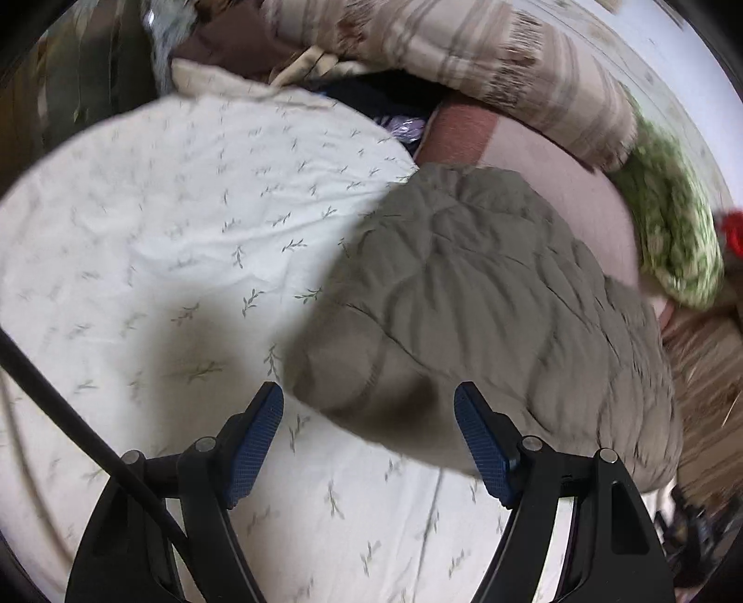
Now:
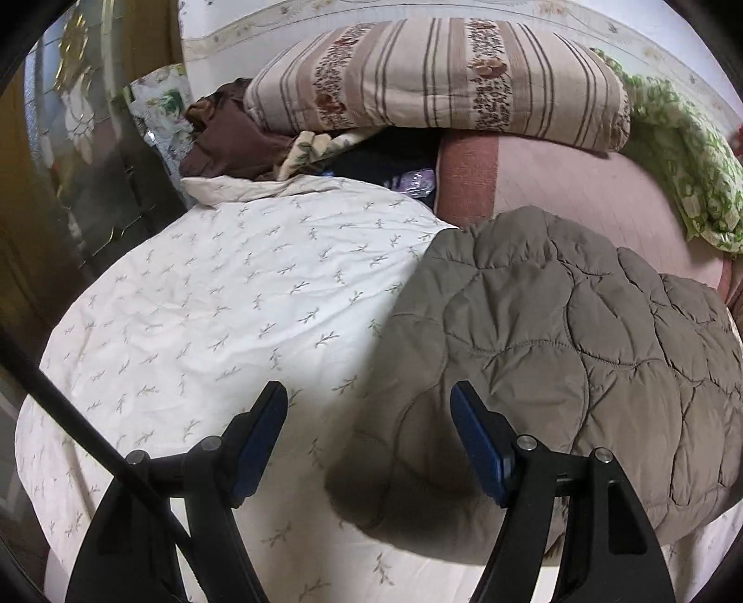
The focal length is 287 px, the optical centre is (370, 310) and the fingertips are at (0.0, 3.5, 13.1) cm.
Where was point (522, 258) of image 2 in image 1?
[501, 208]
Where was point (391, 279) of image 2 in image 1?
[365, 205]
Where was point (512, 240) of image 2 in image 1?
[496, 190]
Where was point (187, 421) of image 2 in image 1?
[130, 314]
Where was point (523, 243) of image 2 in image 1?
[504, 197]
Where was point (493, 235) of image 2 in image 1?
[480, 179]
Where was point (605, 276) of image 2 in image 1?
[559, 253]
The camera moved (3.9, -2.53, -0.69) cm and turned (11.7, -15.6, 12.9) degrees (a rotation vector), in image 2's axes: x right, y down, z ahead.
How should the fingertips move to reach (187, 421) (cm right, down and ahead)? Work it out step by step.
In image 1: (130, 314)
Lens distortion: too large to triangulate
Depth ~ 20.8 cm
Right of the camera ~ -16.7 cm
Down from the camera ~ 10.1 cm
Offset = (right, down, depth) - fingertips = (-16.7, 10.1, 20.8) - (0.0, 3.5, 13.1) = (-16.7, 6.6, 7.7) cm
Is that point where the fingertips would close? no
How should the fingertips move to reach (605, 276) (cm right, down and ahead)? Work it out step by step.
In image 1: (559, 253)
Lens distortion: too large to triangulate
Depth ~ 17.0 cm
Right of the camera ~ 18.8 cm
Down from the camera ~ -2.7 cm
Offset = (right, down, depth) - fingertips = (18.8, -2.7, 17.0) - (0.0, 3.5, 13.1) = (18.8, -6.2, 3.9) cm
Is that point where the fingertips would close? no
